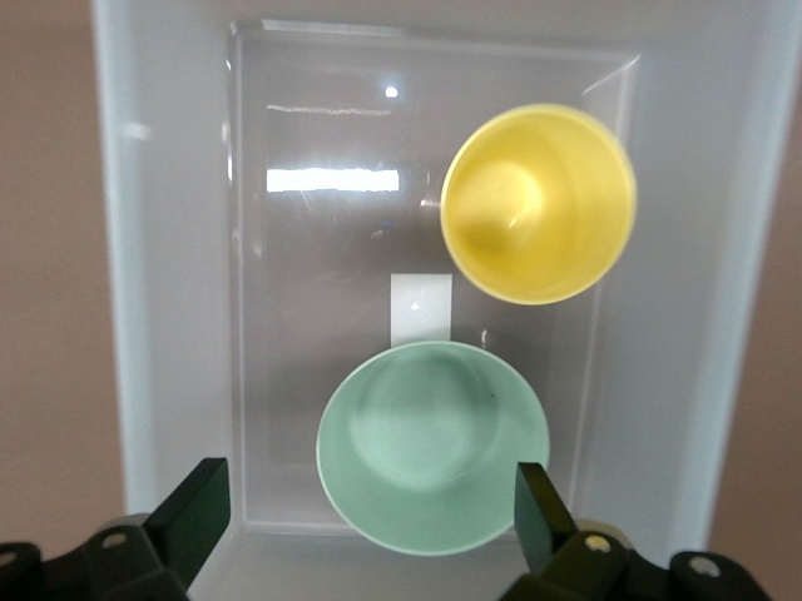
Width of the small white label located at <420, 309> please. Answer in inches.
Just about 1.4 in.
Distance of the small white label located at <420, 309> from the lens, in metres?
I'd say 0.286 m.
